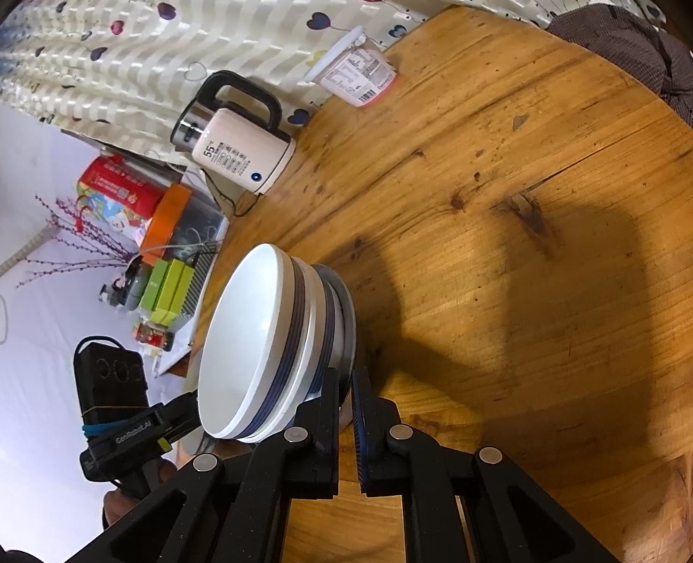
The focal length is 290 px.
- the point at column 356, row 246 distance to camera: 9.1 in
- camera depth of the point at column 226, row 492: 2.2 in
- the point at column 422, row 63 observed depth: 11.4 in
